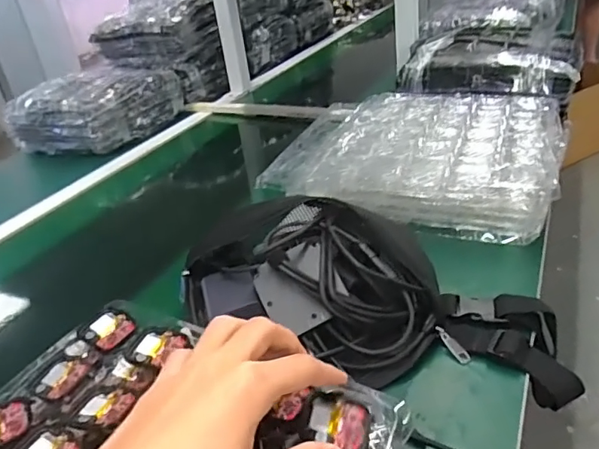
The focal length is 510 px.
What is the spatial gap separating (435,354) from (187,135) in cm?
90.8

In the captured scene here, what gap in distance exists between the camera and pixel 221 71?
1326 millimetres

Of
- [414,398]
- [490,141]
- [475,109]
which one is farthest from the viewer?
[475,109]

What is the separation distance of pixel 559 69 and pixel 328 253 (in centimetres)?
67.3

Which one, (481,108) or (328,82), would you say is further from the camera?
(328,82)

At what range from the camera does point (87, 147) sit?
3.353 feet

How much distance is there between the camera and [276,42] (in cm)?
155.1

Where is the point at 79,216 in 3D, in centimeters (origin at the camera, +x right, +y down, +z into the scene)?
(-44.7, -1.6, 105.8)

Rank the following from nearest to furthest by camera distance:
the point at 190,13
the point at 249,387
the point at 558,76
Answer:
the point at 249,387, the point at 558,76, the point at 190,13

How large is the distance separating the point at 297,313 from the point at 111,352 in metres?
0.16

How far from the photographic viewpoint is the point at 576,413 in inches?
47.52

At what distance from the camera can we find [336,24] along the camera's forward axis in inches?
76.45

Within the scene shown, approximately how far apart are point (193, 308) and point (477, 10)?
1127 mm

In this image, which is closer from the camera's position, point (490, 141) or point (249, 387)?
point (249, 387)

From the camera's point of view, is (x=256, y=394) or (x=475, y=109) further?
(x=475, y=109)

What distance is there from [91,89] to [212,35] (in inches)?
14.22

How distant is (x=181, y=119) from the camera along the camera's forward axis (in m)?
1.19

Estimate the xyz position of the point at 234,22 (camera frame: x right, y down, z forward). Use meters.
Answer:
(-0.156, -0.488, 1.247)

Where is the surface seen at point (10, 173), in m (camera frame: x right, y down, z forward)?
(-0.602, -0.106, 1.090)

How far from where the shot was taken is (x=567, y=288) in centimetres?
171.1

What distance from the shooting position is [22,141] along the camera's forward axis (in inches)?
43.10

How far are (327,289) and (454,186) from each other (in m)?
0.25

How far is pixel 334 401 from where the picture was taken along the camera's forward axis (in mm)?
331
